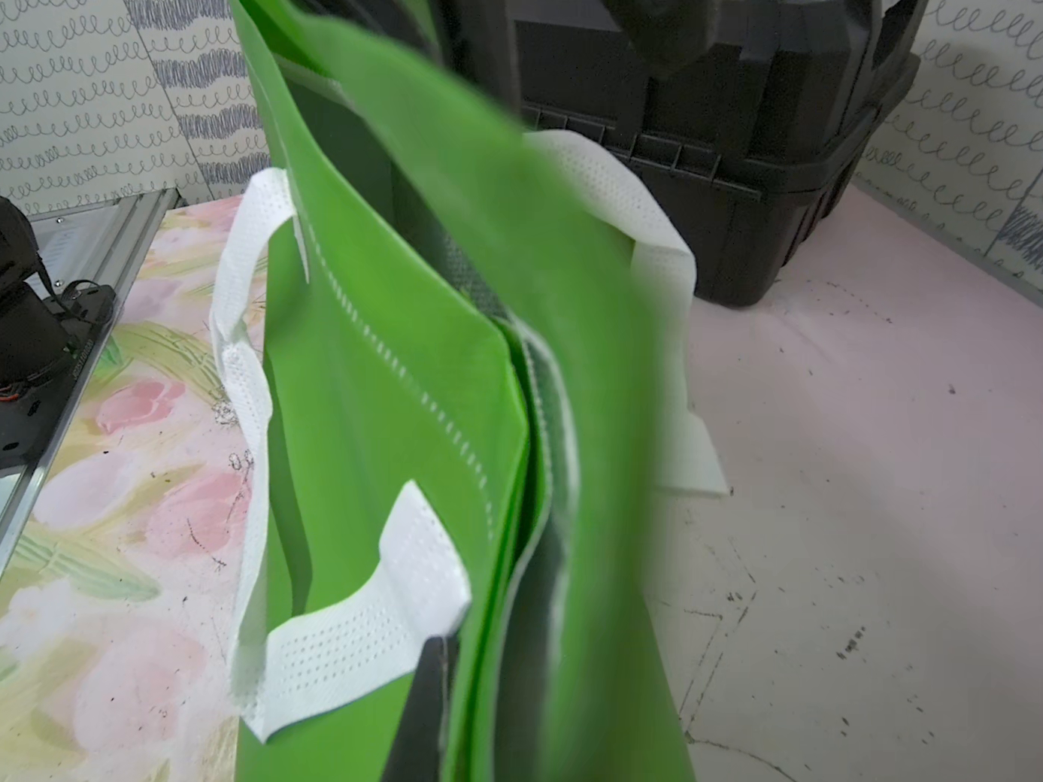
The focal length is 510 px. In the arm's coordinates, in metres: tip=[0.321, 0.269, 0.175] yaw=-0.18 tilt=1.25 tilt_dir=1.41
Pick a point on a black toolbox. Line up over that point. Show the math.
Black toolbox: pixel (755, 126)
Spot straight below the gripper: (458, 661)
Offset right in the image: about 0.172 m
Offset up in the image: about 0.273 m
Image right, in the arm's axes = (cos(yaw), sin(yaw)) = (cos(-0.18), sin(-0.18)) = (0.984, -0.179)
Image up, in the arm's axes = (-sin(yaw), cos(yaw)) = (0.179, 0.984)
Move = offset right * image right + offset up * image up = 0.172 * (0.984, -0.179) + 0.273 * (0.179, 0.984) = (0.218, 0.238) m
Target = tip + move = (0.321, 0.269) + (0.218, 0.238) = (0.539, 0.507) m
Length of the move = sqrt(0.218^2 + 0.238^2) = 0.323 m
Lined up before moving (within 0.02 m)? 0.323 >= 0.02, so no
